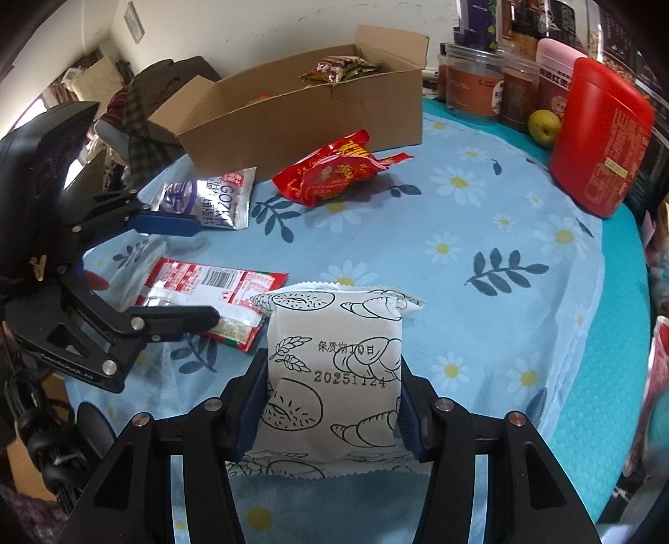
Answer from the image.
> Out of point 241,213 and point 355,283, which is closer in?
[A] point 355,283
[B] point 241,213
[A]
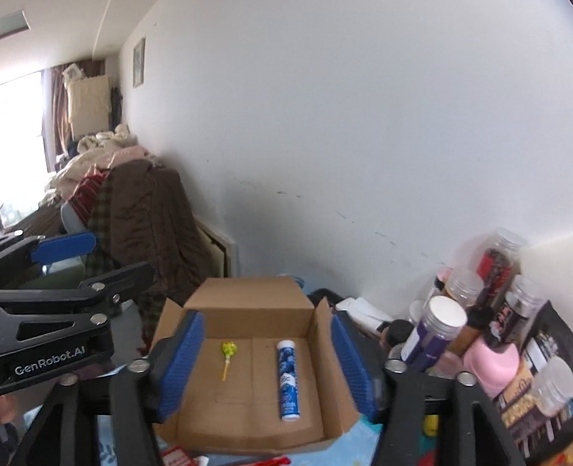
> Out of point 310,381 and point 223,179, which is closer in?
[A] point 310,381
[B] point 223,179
[A]
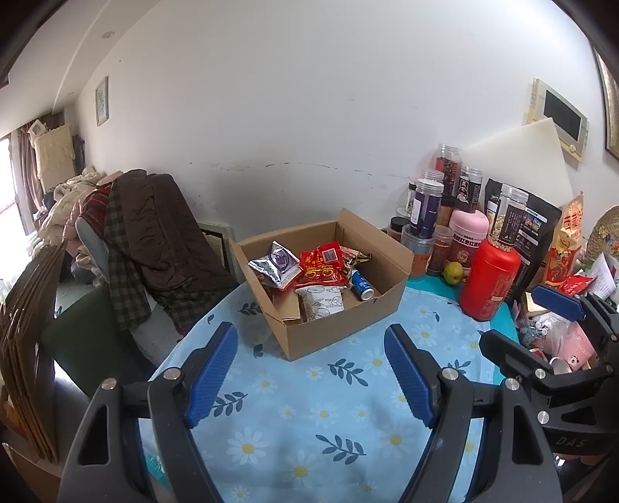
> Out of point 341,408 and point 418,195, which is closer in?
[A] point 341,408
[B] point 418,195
[A]
